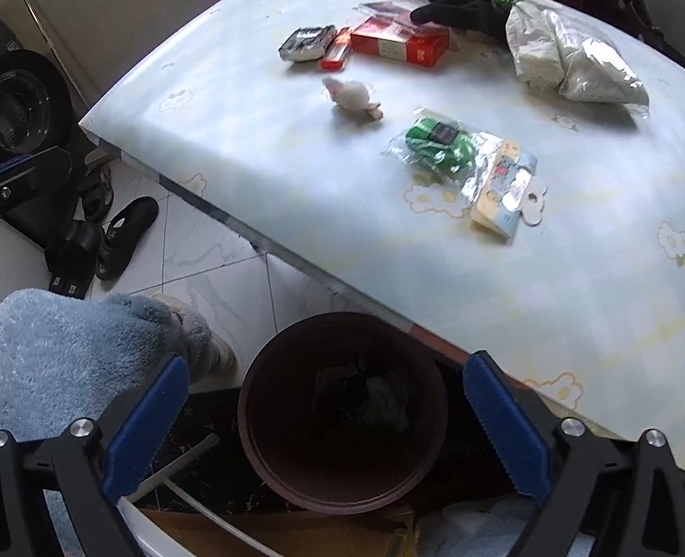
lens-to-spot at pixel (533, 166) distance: 210 millimetres
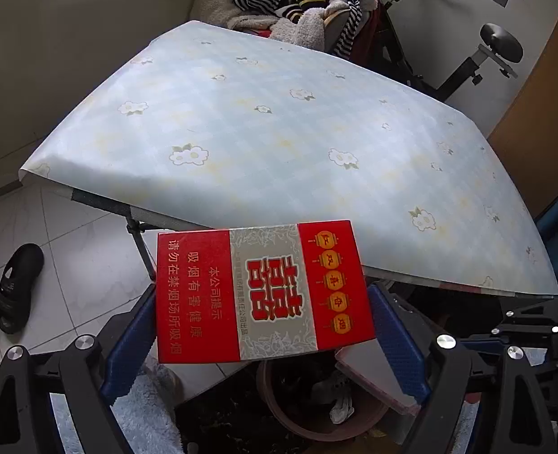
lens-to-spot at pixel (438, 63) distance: 1055 millimetres
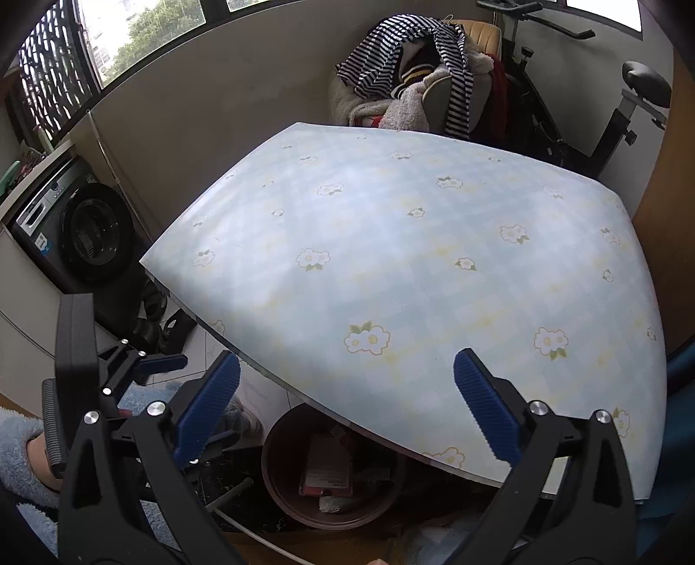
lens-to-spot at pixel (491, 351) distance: 227 millimetres
